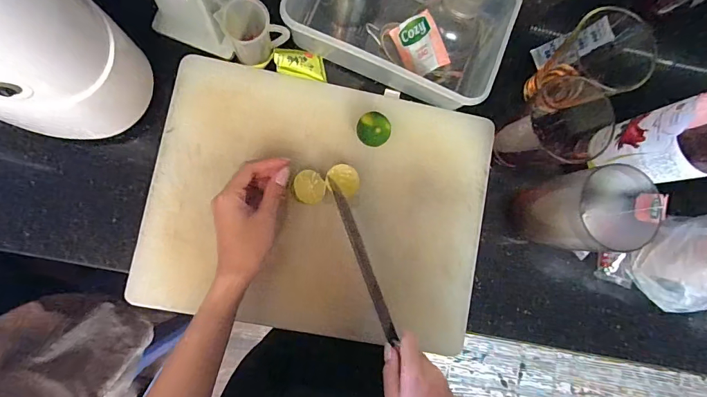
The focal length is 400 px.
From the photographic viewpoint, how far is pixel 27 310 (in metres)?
0.69

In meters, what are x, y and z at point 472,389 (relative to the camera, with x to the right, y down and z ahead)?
(0.395, 0.631, 1.326)

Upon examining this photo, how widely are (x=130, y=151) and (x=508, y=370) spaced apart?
135.0 cm

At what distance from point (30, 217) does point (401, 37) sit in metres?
0.49

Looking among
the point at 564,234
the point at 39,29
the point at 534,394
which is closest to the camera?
the point at 39,29

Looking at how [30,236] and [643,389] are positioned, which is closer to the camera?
[30,236]

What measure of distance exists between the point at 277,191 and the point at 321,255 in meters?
0.10

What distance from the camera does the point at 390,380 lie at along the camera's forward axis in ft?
1.34

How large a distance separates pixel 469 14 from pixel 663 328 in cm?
47.8

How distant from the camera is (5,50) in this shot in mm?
308

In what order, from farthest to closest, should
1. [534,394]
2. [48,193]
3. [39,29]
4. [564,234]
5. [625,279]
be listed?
[534,394]
[625,279]
[48,193]
[564,234]
[39,29]

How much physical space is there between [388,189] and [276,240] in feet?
0.49

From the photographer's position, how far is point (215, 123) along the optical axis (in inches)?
18.66

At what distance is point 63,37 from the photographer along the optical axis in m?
0.33

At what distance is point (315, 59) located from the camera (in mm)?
504

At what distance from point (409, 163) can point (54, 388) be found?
571mm

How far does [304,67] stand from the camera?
49.0 cm

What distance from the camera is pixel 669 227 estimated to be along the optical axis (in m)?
0.49

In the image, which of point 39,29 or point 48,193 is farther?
point 48,193

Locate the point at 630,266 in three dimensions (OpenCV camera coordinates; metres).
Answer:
(0.359, 0.088, 0.519)

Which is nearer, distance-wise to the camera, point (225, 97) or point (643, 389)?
point (225, 97)

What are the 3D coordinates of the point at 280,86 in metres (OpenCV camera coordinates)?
(-0.087, -0.135, 0.480)

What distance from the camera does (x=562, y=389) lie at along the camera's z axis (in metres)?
1.36
